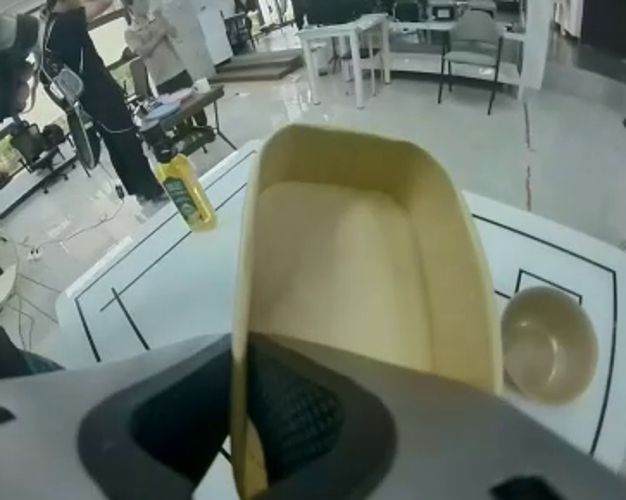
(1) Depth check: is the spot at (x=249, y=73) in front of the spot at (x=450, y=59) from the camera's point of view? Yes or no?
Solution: no
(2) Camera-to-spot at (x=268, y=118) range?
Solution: 2.51 m
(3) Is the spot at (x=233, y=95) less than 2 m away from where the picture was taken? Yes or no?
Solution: no
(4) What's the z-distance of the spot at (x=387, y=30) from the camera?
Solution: 2.15 m
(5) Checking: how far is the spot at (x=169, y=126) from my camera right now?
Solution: 1.32 m
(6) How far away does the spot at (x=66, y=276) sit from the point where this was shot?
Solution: 1.48 m
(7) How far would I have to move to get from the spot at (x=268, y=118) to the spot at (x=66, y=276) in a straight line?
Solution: 2.46 m
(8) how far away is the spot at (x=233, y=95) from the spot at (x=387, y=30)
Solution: 2.21 m
